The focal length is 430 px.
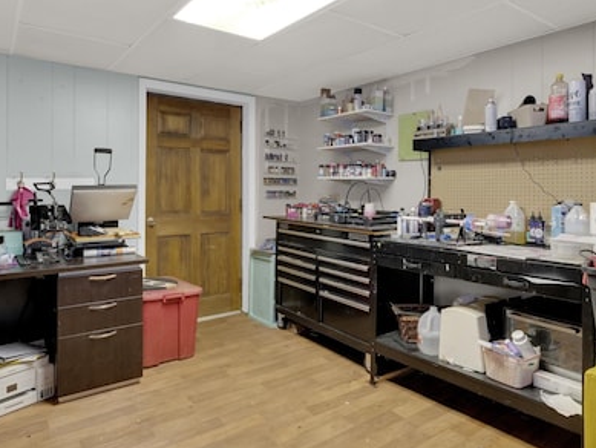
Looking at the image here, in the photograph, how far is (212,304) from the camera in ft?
14.6

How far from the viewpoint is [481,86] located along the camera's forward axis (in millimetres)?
2885

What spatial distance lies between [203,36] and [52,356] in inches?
86.5

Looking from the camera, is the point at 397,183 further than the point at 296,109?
No

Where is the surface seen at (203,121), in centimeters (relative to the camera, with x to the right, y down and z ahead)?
(-95, -104, 426)

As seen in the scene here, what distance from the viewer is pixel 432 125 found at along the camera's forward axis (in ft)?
10.2

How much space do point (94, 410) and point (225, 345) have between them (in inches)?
46.5

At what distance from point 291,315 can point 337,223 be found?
0.97m

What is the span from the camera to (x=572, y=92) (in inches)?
89.6

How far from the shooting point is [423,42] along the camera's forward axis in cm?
265

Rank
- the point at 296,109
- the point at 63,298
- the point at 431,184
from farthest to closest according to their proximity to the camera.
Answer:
the point at 296,109 > the point at 431,184 > the point at 63,298

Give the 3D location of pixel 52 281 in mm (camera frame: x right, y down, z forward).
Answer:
(-1485, 338, 2681)

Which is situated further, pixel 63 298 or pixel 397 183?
pixel 397 183

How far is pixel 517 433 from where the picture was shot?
233 centimetres

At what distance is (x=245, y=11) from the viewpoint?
2.38 metres

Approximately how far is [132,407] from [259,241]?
2.18 m

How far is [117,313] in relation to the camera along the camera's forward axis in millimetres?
2812

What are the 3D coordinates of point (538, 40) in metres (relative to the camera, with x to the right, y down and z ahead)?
(1.52, -1.16, 2.56)

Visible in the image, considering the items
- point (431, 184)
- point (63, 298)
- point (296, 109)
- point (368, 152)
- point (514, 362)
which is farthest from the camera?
point (296, 109)

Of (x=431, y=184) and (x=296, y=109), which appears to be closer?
(x=431, y=184)

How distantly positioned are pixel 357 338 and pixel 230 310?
1865 mm

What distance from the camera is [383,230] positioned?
2.99 metres

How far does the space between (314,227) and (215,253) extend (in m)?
1.41
